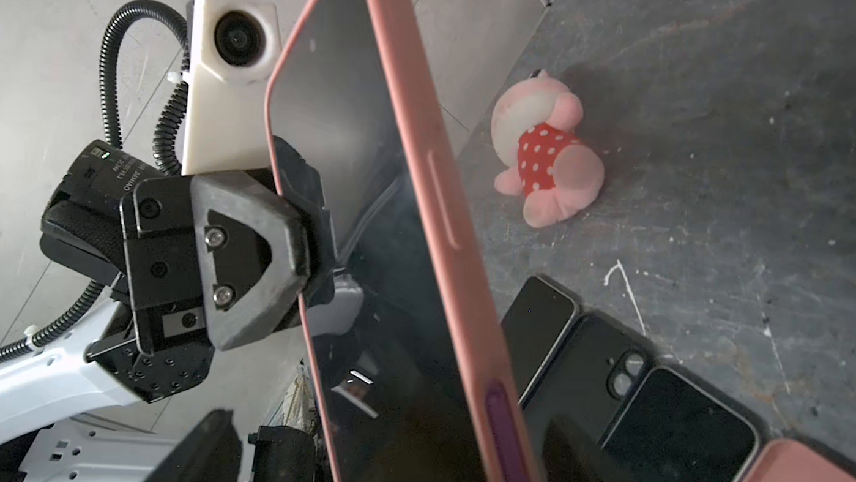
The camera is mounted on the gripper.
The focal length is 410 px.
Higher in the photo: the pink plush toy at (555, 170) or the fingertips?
The pink plush toy at (555, 170)
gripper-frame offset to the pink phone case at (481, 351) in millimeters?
Right by 13 mm, up by 40 mm, back by 16 mm
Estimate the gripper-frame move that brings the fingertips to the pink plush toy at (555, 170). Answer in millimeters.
Right by 156 mm, down by 71 mm, forward by 308 mm
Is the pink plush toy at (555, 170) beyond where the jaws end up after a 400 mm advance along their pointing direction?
No
